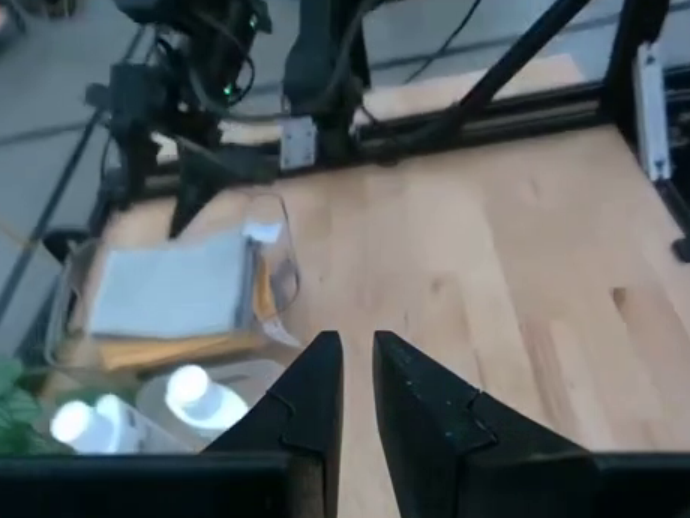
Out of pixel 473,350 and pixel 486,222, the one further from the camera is pixel 486,222.
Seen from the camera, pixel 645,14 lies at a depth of 0.54 m.
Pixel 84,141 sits 2.55 m from the camera.
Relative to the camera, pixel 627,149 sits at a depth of 0.62 m.
